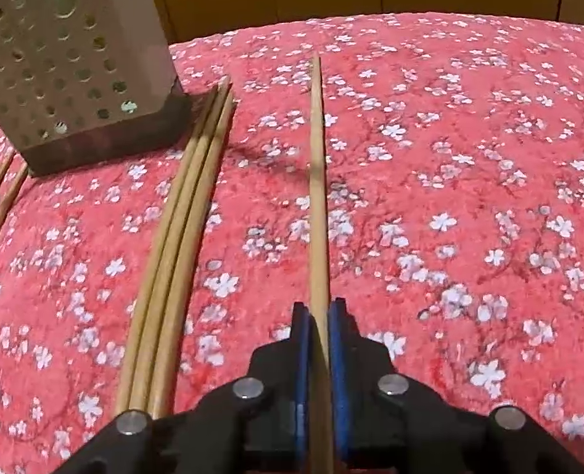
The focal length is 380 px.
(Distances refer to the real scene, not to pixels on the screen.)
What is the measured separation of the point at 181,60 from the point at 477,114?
0.786ft

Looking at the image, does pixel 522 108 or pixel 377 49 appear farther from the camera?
pixel 377 49

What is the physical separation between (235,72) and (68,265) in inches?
6.97

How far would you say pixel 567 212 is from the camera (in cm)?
13.8

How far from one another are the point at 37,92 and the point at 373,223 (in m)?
0.205

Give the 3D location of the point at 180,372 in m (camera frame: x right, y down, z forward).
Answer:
(-0.041, 0.049, 0.128)

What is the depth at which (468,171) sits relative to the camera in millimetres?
164

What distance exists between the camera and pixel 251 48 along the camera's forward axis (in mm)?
281

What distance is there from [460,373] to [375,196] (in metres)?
0.085

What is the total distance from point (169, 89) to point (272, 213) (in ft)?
0.372

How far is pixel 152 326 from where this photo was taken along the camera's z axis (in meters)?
0.137

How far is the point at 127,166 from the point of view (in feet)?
0.689

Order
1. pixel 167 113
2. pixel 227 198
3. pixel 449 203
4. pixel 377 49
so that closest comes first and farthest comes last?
pixel 449 203
pixel 227 198
pixel 167 113
pixel 377 49

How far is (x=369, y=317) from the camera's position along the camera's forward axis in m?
0.129

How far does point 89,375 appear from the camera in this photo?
0.131 meters

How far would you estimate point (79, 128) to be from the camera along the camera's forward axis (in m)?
0.201

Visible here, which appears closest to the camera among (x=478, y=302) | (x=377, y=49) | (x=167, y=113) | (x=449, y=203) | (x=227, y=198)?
(x=478, y=302)

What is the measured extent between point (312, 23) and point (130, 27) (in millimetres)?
189

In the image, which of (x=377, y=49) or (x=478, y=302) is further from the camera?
(x=377, y=49)

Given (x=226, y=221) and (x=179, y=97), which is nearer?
(x=226, y=221)

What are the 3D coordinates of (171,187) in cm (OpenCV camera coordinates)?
(-6.1, -2.5, 18.4)

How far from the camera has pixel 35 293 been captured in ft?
0.529

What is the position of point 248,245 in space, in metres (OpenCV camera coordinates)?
(-0.018, 0.004, 0.158)
